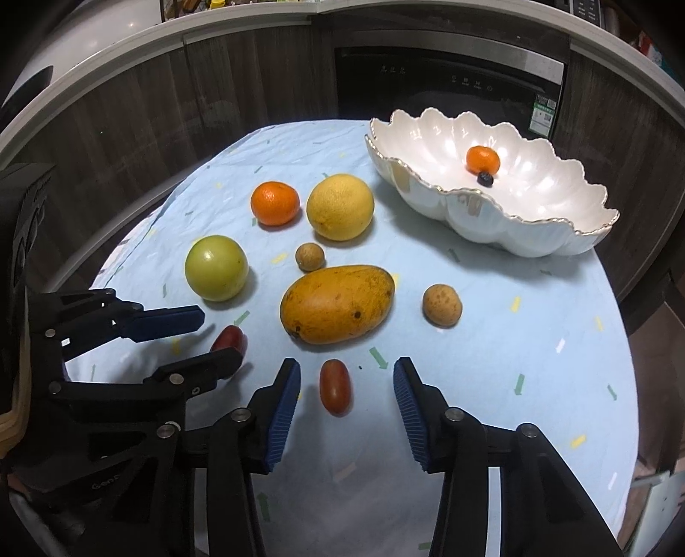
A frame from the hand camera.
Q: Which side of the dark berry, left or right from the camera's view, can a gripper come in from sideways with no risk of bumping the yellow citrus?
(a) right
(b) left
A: a
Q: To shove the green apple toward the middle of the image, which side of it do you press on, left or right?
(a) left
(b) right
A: a
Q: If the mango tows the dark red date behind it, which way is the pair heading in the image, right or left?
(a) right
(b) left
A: a
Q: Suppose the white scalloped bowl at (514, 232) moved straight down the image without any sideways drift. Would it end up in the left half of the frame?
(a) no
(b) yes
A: a
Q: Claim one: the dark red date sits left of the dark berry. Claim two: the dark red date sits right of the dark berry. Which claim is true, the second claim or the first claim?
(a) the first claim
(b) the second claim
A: a
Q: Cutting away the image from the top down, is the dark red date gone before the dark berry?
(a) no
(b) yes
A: a
